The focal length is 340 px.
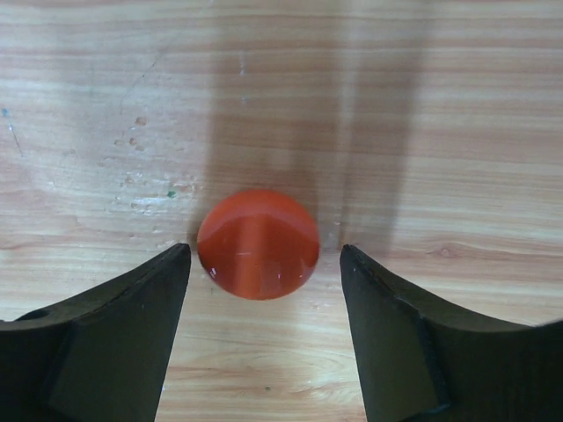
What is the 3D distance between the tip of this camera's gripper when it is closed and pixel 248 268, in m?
0.016

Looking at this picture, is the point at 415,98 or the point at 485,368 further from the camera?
the point at 415,98

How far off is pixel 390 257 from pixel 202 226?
8.5 centimetres

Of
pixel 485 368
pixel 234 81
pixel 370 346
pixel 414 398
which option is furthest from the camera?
pixel 234 81

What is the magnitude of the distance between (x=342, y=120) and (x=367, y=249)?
60mm

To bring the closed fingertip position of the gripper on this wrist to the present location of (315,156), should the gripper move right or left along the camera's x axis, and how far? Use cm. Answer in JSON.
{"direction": "right", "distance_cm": 2.1}

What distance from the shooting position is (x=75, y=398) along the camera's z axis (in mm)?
67

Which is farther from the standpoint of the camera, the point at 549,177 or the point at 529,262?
the point at 529,262

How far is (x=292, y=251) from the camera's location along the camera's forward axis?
133 mm

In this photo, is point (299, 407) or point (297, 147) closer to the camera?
point (297, 147)

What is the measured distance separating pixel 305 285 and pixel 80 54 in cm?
13.1

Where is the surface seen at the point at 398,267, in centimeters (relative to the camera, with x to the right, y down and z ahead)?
(5.6, 2.7, 15.9)

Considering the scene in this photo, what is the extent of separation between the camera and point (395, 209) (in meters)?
0.144

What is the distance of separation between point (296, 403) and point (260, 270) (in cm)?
12.6

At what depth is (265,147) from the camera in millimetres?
132

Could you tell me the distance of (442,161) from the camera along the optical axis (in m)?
0.133

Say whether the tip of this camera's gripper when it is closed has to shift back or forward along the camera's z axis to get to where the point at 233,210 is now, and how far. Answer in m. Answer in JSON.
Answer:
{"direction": "back", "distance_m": 0.018}

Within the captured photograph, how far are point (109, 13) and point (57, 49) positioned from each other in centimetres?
2.3

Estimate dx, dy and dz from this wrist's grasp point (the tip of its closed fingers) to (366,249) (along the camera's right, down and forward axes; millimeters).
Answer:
(46, -1, 5)

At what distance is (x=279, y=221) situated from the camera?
0.129 metres

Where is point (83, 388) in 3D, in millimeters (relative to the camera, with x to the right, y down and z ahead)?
(-39, 36, 68)

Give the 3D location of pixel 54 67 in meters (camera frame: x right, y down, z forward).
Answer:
(-0.079, -0.050, 0.119)

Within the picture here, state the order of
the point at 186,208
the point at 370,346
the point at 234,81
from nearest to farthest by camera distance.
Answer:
1. the point at 370,346
2. the point at 234,81
3. the point at 186,208

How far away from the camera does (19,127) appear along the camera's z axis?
0.425ft

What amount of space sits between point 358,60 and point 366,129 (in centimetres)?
2.5

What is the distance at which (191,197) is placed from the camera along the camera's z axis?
14.3 cm

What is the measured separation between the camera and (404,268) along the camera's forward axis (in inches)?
6.25
